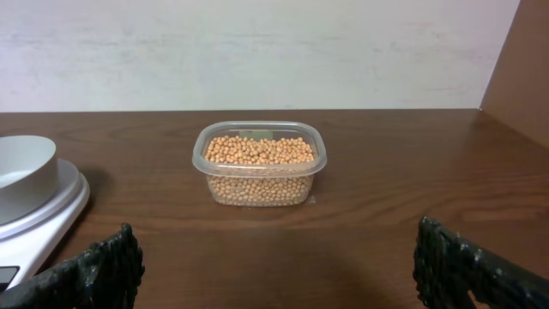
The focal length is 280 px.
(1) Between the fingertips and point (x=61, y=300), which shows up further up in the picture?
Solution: the fingertips
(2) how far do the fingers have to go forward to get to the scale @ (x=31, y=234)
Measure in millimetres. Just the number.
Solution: 144
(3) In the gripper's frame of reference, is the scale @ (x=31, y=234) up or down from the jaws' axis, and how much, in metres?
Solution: 0.119 down
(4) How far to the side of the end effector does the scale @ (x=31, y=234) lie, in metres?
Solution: 0.243 to the left
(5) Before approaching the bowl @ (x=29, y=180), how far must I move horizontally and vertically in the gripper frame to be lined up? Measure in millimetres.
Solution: 230 to the left / 61 down
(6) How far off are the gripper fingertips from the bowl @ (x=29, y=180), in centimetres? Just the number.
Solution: 28.2
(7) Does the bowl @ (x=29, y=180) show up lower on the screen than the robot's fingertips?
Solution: no
